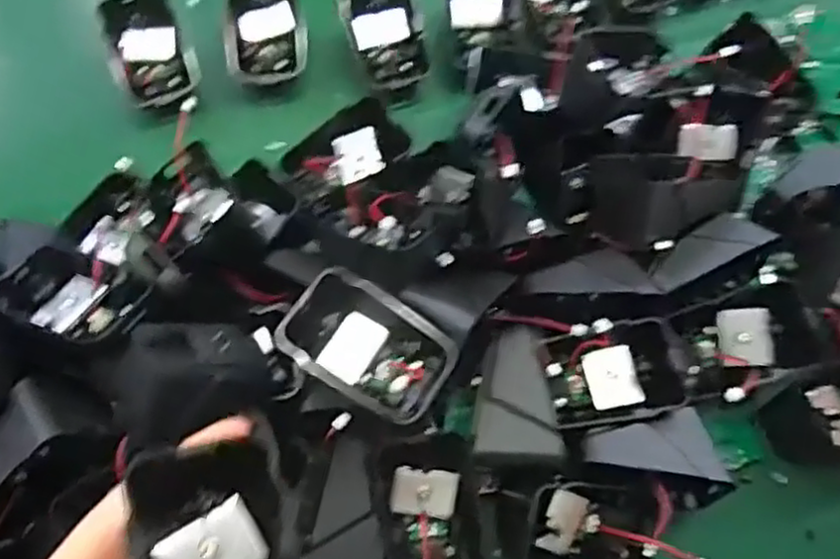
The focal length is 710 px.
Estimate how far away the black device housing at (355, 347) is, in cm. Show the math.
Opposite edges: (296, 301), (439, 392)
True span: about 7.5 cm
Span in pixels = sqrt((439 - 296)^2 + (392 - 301)^2) = 169 px
Depth = focal length * true span / span in pixels = 710 * 7.5 / 169 = 31.5 cm
